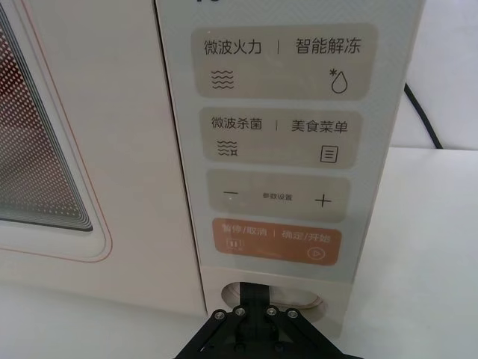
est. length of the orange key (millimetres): 60
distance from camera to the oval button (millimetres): 158
